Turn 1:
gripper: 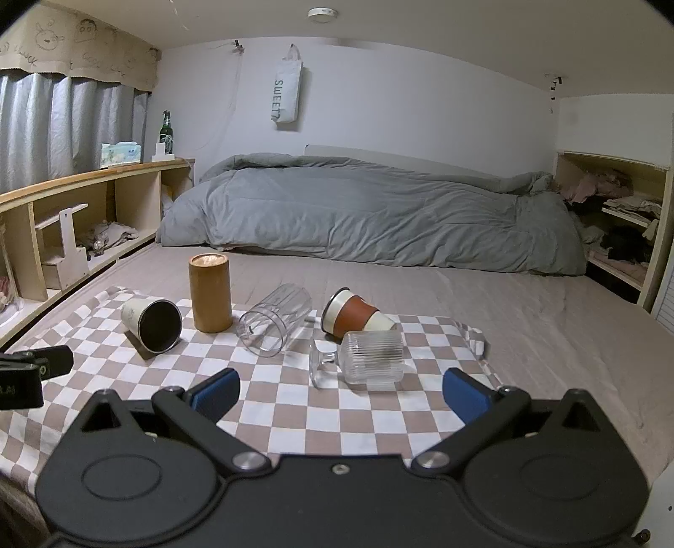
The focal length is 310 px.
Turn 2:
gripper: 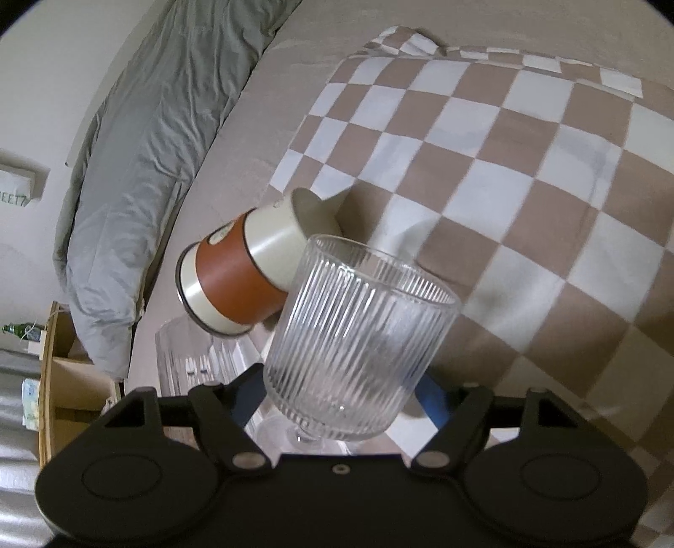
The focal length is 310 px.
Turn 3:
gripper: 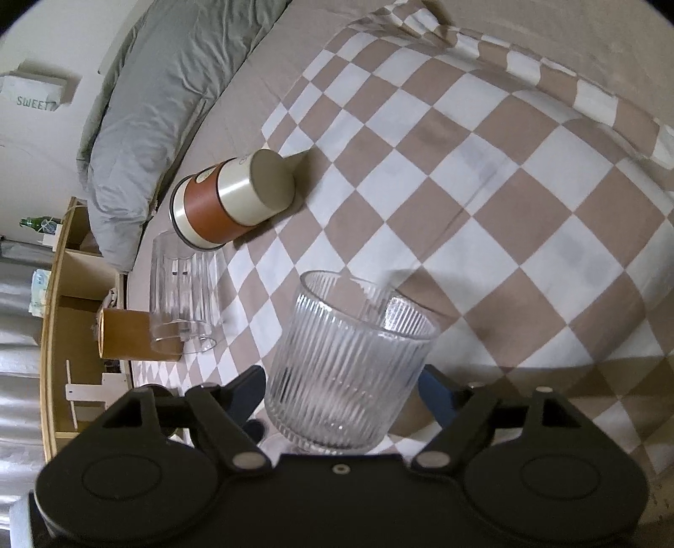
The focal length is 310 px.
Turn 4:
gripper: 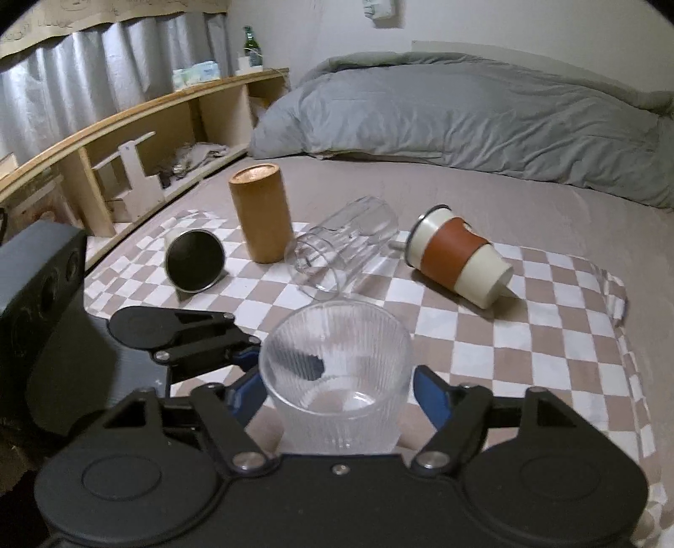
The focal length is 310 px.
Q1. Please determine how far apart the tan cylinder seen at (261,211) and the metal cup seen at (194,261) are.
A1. 0.113 meters.

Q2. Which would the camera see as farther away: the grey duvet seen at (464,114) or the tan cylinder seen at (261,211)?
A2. The grey duvet.

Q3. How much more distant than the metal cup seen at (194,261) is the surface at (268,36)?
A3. 0.649 meters.

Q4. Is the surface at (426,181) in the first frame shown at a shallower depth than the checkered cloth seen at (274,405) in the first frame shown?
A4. No.

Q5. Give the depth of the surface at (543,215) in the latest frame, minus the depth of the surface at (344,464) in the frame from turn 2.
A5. 0.538 meters.

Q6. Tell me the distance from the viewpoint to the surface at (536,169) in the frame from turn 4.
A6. 0.731 meters.

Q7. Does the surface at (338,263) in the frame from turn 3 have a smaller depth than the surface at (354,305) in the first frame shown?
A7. Yes.

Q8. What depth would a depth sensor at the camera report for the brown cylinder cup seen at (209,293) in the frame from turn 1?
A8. 0.463 meters.

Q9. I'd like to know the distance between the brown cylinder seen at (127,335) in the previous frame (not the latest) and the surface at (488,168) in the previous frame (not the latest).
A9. 0.413 meters.

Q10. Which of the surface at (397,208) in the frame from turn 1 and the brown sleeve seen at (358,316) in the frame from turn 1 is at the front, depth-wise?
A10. The brown sleeve seen at (358,316) in the frame from turn 1.

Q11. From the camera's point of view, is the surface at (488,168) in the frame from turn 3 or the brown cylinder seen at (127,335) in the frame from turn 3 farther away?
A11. The brown cylinder seen at (127,335) in the frame from turn 3.

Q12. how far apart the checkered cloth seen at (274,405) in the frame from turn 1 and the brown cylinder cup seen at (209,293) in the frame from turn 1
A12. 0.212 meters.

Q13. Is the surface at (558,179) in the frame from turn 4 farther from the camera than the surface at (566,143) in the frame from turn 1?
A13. No.

